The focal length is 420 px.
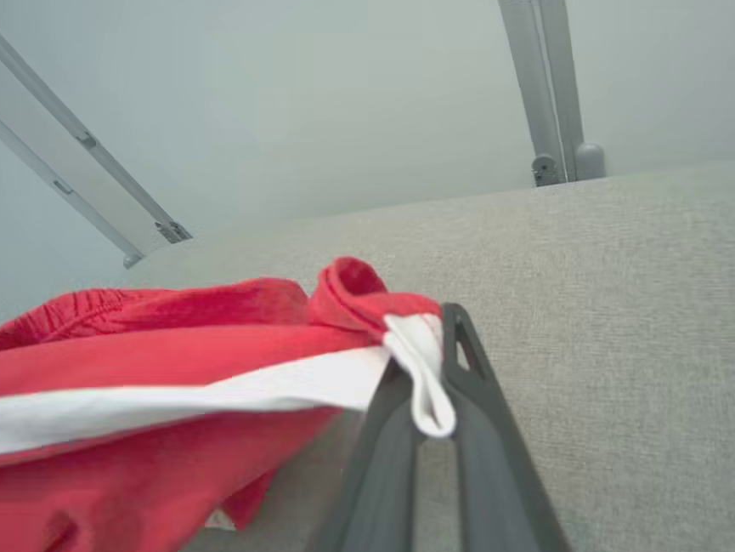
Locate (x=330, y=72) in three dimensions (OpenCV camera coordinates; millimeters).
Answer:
(-59, -320, 668)

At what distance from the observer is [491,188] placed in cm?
70.2

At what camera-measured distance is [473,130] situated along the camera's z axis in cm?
64.0

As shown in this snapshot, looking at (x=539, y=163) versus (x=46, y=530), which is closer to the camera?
(x=46, y=530)

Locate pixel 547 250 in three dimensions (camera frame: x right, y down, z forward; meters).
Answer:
(0.132, -0.019, 0.293)

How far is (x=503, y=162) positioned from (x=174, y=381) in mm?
629

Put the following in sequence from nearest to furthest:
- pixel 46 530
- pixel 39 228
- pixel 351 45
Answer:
pixel 46 530 → pixel 351 45 → pixel 39 228

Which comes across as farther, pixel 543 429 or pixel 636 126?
pixel 636 126

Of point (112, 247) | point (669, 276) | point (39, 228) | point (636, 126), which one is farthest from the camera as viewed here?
point (112, 247)

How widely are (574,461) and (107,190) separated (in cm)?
124.0

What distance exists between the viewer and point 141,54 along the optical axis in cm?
79.5

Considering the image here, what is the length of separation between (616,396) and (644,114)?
1.635ft

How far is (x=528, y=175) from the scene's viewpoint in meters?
0.656

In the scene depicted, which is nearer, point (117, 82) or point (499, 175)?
point (499, 175)

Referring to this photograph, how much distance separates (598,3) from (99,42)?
0.850m

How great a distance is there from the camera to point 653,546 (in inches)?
5.95

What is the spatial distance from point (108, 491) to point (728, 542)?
0.247m

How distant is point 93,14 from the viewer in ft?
2.526

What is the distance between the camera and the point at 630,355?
0.685 ft

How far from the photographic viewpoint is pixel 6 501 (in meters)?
0.180

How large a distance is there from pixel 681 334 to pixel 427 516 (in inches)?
6.47

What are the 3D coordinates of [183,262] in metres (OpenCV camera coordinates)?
(-0.244, -0.018, 0.586)

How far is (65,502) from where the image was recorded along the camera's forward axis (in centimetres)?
17.3
